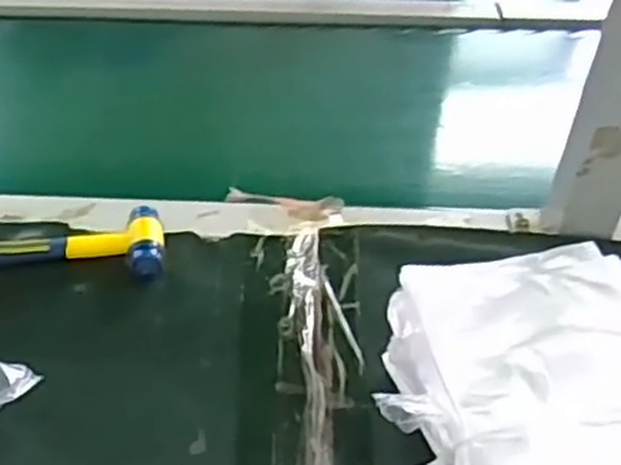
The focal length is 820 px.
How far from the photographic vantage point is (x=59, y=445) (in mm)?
478

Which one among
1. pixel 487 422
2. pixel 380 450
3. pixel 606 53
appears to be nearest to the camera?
pixel 487 422

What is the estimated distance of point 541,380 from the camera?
442 mm

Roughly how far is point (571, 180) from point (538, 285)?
0.120 meters

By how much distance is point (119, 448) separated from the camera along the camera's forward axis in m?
0.479

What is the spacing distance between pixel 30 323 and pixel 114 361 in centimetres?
6.4

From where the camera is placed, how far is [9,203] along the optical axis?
0.627 meters

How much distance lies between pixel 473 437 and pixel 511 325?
0.075 metres

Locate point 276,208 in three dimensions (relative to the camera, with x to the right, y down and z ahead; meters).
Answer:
(-0.027, -0.018, 0.627)

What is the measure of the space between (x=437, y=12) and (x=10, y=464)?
62.2 cm

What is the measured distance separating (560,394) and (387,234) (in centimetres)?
18.3

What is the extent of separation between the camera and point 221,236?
607 mm

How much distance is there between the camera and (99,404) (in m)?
0.496

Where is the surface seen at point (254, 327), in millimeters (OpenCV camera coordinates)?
(-38, 64, 547)

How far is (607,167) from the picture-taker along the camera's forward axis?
56.7cm

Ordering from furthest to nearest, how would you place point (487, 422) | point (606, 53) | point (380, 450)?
point (606, 53) > point (380, 450) > point (487, 422)

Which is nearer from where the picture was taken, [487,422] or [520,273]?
[487,422]

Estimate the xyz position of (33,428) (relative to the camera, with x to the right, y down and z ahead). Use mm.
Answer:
(-167, 119, 483)

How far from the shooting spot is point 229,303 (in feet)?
1.835

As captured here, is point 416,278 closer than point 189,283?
Yes

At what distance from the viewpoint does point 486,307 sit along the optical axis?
0.481 m

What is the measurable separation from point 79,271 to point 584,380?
330 millimetres

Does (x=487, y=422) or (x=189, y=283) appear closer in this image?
(x=487, y=422)
